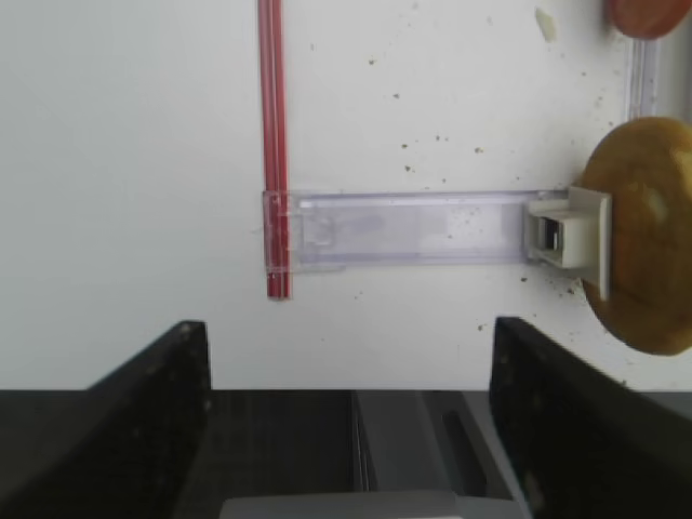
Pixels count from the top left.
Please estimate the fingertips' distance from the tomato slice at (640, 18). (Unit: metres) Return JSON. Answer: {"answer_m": 0.176}
